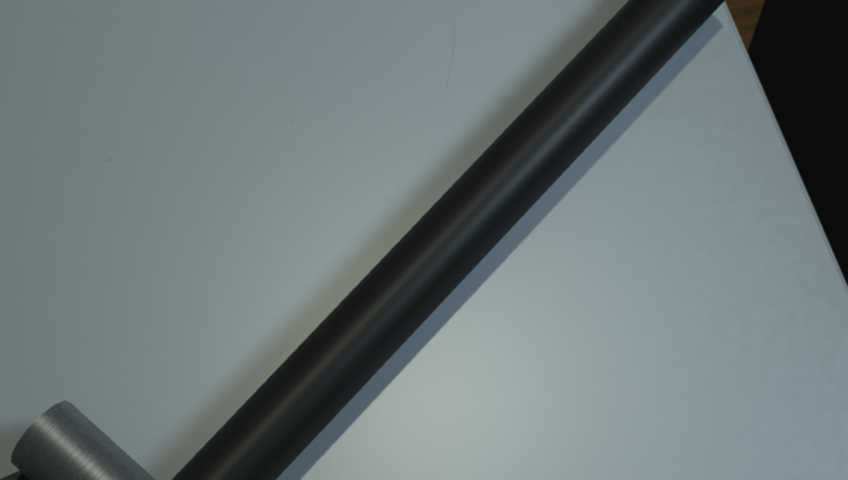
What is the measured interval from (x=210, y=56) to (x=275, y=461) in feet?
0.51

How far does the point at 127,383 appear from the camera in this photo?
2.427ft

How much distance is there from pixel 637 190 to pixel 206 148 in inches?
5.90

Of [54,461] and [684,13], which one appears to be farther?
[684,13]

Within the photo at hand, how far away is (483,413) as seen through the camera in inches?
29.02

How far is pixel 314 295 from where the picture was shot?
75.1cm

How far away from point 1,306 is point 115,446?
0.07 meters

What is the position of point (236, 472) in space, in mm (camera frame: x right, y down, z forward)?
(-59, 74, 702)

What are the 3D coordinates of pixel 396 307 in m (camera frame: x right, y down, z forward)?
(-0.009, 0.022, 0.722)

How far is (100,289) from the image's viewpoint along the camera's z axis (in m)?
0.75

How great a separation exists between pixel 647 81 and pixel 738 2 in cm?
89.4

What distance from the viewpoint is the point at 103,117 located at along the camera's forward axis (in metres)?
0.77

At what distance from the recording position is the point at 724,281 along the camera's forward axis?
2.472 feet

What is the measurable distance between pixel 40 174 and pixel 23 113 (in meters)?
0.02

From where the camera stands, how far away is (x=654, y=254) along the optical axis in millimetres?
757

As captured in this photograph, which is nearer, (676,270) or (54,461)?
(54,461)

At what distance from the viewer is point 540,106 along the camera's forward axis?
0.75 meters

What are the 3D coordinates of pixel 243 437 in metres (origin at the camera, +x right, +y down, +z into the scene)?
(-0.057, 0.063, 0.705)

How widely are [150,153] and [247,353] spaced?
0.08m

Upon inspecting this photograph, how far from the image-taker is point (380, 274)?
28.60 inches
